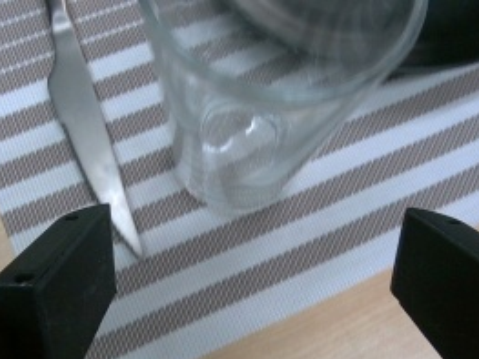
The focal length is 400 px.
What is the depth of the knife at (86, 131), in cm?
19.0
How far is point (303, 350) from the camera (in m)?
0.172
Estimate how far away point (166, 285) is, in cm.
17.5
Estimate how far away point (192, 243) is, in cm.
17.9
